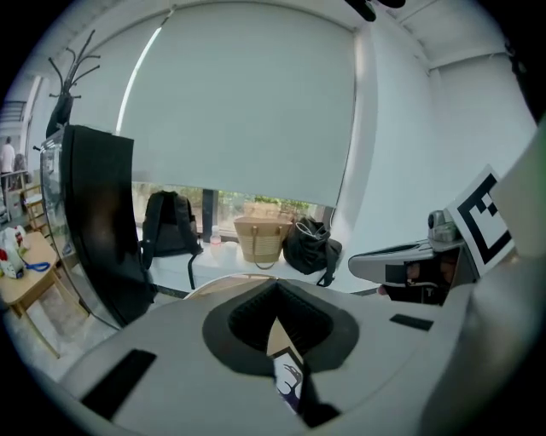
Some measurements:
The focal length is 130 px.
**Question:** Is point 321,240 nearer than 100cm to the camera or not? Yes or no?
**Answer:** Yes.

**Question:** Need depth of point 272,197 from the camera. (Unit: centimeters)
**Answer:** 79.5cm.

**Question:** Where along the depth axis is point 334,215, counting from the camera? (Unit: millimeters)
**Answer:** 927mm.

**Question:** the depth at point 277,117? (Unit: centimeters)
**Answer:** 66.6cm.

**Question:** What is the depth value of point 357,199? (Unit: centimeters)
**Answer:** 74.7cm.

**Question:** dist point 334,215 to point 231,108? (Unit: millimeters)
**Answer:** 1002mm.

